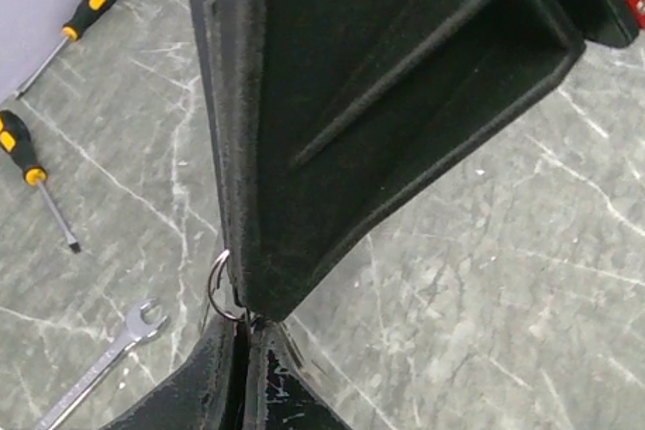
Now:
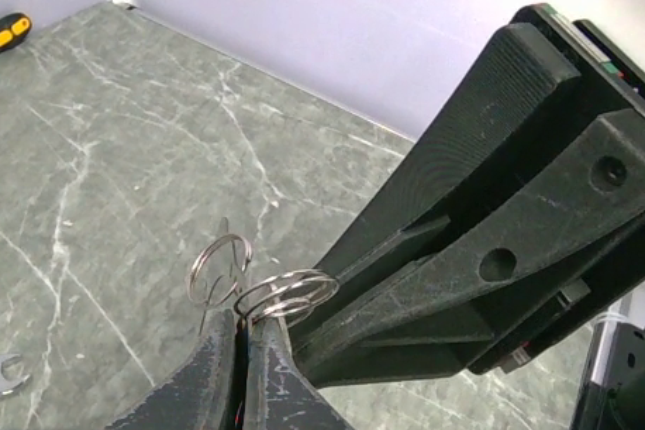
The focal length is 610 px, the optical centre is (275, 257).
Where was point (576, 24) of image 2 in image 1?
out of view
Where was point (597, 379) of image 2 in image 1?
out of view
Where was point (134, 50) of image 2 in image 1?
out of view
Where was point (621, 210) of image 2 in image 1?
moved
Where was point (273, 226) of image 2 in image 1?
hidden
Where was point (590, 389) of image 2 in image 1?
out of view
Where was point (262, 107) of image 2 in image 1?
out of view
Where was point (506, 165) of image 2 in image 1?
moved
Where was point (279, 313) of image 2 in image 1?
moved
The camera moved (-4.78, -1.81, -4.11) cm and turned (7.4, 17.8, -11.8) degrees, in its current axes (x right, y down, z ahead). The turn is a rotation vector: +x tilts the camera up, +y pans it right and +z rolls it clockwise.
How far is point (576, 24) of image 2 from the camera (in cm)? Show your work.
Same point in image 1: out of view, so can't triangulate
Estimated depth ≈ 14.9 cm
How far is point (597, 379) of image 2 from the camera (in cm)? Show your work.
Same point in image 1: out of view, so can't triangulate
Estimated depth ≈ 51.7 cm
